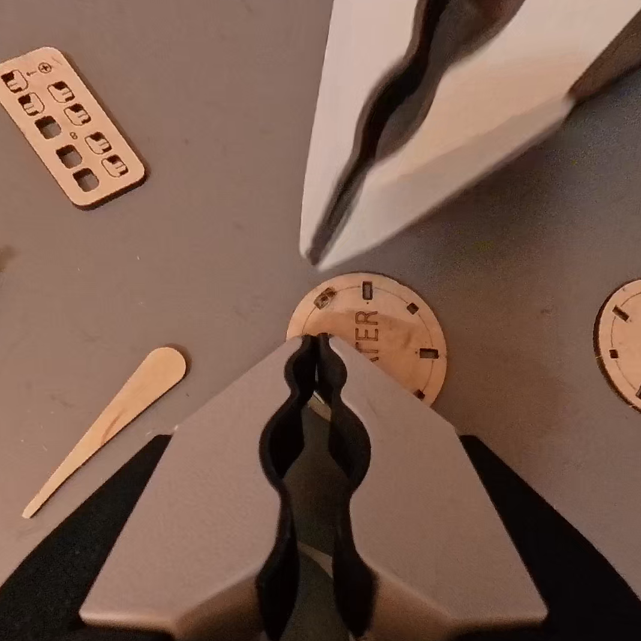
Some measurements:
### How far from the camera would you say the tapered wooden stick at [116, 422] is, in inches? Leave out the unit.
5.3

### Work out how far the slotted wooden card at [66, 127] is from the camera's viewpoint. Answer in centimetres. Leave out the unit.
16.3

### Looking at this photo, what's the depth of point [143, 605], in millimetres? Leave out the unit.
60

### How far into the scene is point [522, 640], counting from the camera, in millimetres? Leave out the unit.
56

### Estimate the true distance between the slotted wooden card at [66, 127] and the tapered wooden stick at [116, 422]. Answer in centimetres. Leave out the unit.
9.4

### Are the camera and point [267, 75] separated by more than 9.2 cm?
yep

